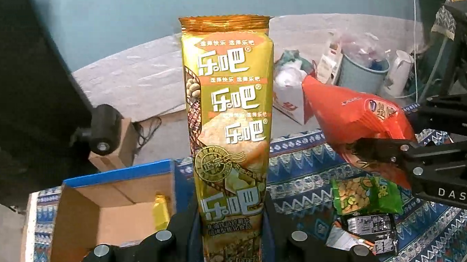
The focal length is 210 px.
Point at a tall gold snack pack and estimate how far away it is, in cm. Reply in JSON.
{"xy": [229, 151], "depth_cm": 9.1}
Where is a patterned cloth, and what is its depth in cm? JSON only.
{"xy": [303, 164], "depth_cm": 36.6}
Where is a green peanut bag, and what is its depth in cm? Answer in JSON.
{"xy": [364, 195], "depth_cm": 27.9}
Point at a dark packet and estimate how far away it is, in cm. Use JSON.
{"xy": [371, 226], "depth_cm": 26.2}
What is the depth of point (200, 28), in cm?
8.2
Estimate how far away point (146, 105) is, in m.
0.94
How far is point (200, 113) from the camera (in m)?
0.09
